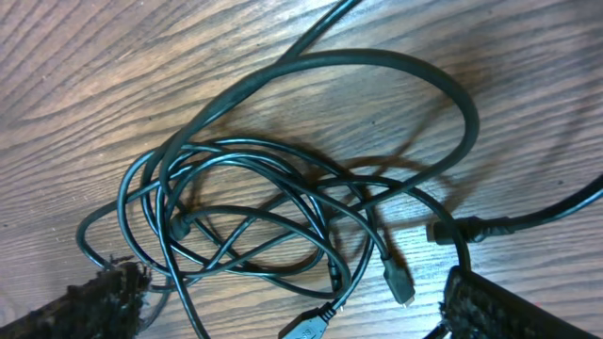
1. Does the gap between the lens and the surface at <330, 205> exceed 300 millimeters? (yes/no)
No.
2. From where the camera stands, is the surface at <594, 121> or the surface at <31, 115> closer?
Closer: the surface at <594, 121>
3. Along the viewing direction, how far away is the surface at <99, 104>?
I'd say 184 millimeters.
